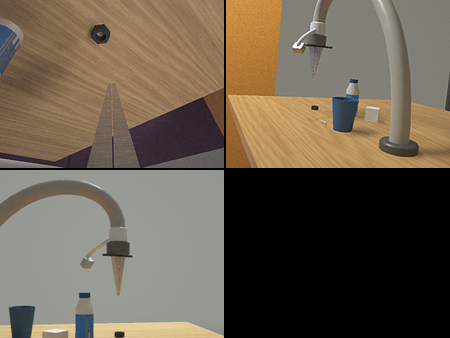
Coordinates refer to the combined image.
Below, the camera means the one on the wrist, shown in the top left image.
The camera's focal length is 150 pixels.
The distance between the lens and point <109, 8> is 8.2 inches.
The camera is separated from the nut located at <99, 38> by 9.5 inches.
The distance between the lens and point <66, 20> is 8.7 inches.
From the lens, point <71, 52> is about 10.6 inches away.
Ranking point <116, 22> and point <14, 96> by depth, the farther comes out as point <14, 96>.
